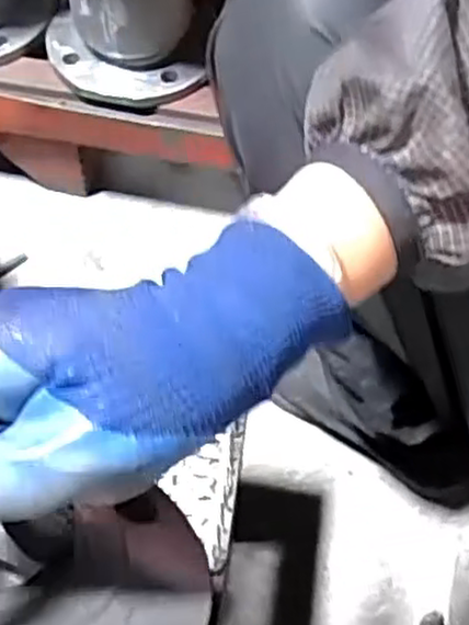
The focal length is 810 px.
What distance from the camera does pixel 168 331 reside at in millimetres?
243

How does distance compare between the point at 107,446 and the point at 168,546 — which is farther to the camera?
the point at 168,546

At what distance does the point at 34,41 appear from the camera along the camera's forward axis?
0.830m

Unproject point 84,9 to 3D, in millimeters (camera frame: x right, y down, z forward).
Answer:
(-141, -285, 731)

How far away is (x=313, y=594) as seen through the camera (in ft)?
2.241

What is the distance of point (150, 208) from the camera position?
887mm

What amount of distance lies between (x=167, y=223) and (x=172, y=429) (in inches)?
26.23

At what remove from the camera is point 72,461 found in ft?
0.748

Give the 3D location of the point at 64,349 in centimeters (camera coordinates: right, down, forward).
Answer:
(-4.9, 1.0, 23.2)

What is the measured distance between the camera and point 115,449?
9.09 inches

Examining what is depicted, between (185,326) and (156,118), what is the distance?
0.567 m

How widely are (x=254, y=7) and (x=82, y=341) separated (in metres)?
0.226

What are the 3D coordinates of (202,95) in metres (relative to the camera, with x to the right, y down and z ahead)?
(-0.032, -0.218, 0.795)

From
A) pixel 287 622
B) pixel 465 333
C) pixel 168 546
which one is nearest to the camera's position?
pixel 168 546

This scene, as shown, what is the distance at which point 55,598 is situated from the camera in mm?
268

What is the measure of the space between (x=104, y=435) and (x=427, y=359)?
0.731 ft

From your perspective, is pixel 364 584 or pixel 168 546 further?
pixel 364 584

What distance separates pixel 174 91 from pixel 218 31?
41.0cm

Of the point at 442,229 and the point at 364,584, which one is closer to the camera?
the point at 442,229

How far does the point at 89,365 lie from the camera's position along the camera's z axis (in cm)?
23.2

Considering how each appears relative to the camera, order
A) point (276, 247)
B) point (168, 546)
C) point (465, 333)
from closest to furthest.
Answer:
point (276, 247), point (168, 546), point (465, 333)

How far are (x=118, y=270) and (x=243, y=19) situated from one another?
0.499 m

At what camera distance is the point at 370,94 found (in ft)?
0.890
